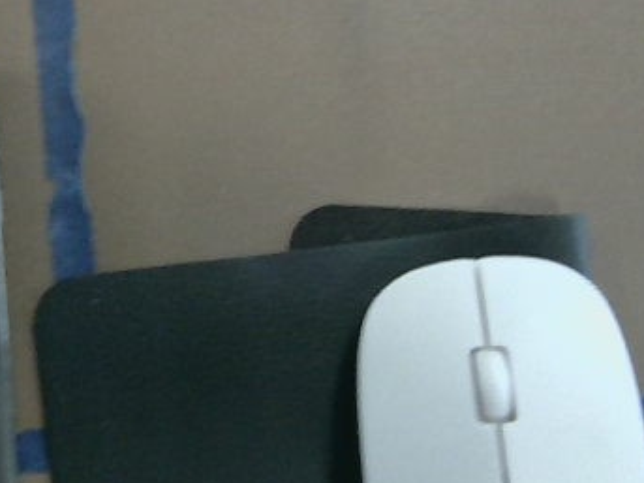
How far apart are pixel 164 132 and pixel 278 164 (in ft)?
0.09

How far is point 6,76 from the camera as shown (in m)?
0.20

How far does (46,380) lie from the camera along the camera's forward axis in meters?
0.20

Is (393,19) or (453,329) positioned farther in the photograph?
(393,19)

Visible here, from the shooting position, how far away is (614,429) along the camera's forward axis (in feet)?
0.64

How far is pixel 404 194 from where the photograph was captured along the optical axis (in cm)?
21.3

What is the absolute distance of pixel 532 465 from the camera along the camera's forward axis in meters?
0.19

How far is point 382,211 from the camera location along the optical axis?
0.695 feet

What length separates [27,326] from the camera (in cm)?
19.6

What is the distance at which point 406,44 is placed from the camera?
21.6cm

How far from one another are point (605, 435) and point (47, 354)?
124 millimetres

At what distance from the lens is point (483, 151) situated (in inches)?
8.53

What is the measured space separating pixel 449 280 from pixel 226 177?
2.26 inches

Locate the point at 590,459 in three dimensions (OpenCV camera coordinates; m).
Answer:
(0.057, 0.046, 0.193)

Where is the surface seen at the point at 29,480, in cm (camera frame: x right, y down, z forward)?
(-6.5, 5.3, 19.4)

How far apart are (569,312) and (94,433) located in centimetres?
10.9

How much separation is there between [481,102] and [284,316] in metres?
0.07

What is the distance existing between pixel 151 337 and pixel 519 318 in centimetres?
8.3

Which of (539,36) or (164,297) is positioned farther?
(539,36)

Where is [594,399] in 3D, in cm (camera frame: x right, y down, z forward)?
(5.9, 3.4, 19.5)
